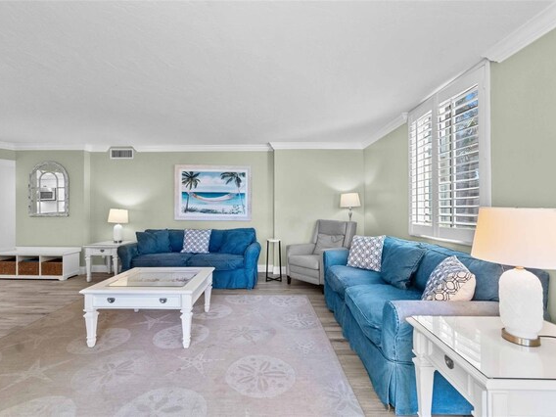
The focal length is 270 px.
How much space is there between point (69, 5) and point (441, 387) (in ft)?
10.2

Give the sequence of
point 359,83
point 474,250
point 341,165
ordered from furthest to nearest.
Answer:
point 341,165
point 359,83
point 474,250

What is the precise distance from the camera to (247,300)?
144 inches

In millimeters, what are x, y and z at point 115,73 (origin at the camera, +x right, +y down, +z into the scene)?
(-1469, -1212, 2452)

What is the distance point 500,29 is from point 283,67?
4.96 ft

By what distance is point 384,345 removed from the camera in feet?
5.56

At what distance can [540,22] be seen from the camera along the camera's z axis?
1697 millimetres

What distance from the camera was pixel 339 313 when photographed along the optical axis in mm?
2844

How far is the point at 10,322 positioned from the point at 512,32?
517 cm

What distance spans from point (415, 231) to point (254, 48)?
263 cm

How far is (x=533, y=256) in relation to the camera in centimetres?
120

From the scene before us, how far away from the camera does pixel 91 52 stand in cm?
212

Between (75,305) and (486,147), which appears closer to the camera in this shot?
(486,147)

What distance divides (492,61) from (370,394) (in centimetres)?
259

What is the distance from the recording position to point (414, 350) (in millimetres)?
1509

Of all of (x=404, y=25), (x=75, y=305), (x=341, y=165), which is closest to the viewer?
(x=404, y=25)

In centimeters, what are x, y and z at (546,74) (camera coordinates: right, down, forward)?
(166, -83, 171)

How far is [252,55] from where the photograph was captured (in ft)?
7.06

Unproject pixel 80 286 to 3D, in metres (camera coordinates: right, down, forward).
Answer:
(-3.11, 1.23, 4.29)

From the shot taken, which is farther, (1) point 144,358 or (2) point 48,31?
(1) point 144,358

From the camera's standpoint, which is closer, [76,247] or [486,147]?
[486,147]

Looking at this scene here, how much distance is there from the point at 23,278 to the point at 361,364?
18.2 feet

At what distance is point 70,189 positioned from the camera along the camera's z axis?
17.0ft
